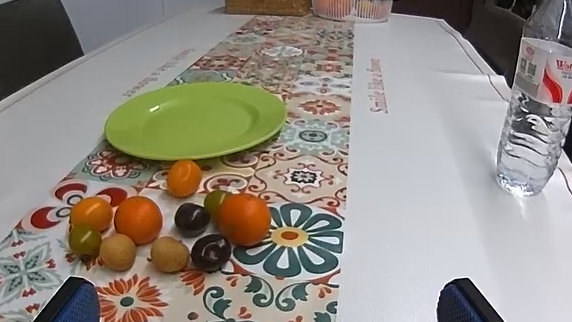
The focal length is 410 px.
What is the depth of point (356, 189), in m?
0.384
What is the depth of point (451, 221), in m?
0.339
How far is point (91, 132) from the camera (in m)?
0.500
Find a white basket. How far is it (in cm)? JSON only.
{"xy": [331, 3], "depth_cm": 112.8}
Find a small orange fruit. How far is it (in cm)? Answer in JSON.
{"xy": [138, 217], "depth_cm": 30.5}
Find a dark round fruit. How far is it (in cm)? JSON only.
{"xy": [213, 250], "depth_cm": 28.6}
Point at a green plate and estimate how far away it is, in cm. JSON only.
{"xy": [190, 120], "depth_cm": 51.0}
